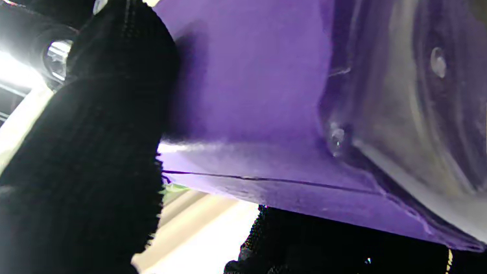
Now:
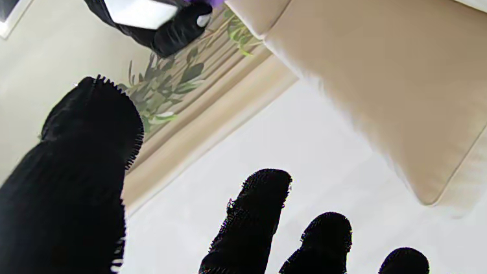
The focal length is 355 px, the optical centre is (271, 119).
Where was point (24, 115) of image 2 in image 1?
hidden
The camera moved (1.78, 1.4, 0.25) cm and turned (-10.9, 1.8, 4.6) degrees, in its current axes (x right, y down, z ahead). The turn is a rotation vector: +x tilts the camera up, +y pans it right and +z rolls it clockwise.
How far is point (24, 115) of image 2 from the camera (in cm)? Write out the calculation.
Same point in image 1: hidden, so can't triangulate
Depth ≈ 84.8 cm
